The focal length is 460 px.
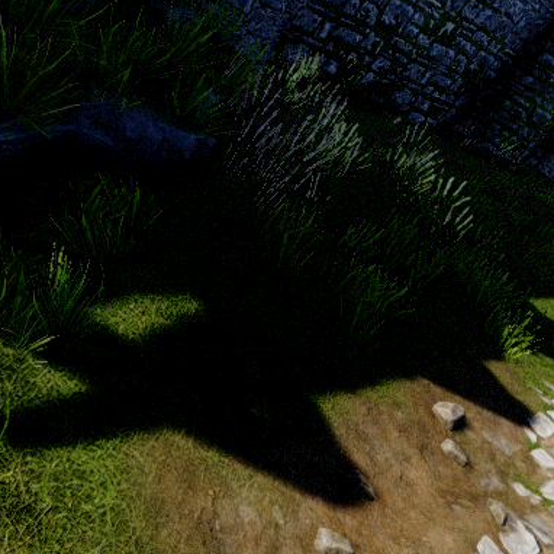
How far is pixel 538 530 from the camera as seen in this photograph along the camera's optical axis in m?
4.39

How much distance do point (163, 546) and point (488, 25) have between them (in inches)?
693

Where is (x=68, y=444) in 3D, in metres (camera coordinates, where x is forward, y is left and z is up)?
(2.77, 1.26, -0.98)

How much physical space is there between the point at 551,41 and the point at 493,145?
390cm

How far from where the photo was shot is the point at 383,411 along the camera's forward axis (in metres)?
4.61

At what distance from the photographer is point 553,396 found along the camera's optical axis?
6.45m

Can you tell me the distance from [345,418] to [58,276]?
2653 mm

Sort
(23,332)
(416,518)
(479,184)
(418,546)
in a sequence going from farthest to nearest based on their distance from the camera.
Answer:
(479,184) → (416,518) → (418,546) → (23,332)

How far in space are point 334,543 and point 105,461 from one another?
154 cm

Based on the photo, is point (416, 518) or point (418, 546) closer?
point (418, 546)

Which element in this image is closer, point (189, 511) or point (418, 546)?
point (189, 511)

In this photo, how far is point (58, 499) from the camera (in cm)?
253

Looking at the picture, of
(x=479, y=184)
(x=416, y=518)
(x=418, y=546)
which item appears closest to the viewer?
(x=418, y=546)

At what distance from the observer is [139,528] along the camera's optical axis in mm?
2698

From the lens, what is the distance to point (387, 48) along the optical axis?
1397 centimetres

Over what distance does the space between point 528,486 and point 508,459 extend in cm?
25

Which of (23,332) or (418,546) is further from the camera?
(418,546)

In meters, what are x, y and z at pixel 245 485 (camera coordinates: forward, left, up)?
(3.29, 0.25, -1.35)

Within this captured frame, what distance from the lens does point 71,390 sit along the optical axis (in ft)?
9.81

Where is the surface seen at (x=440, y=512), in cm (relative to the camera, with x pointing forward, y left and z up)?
(399, -117, -172)

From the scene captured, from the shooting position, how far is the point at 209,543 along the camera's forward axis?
2.90 meters

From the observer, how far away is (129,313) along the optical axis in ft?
11.7

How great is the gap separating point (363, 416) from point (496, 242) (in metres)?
7.36
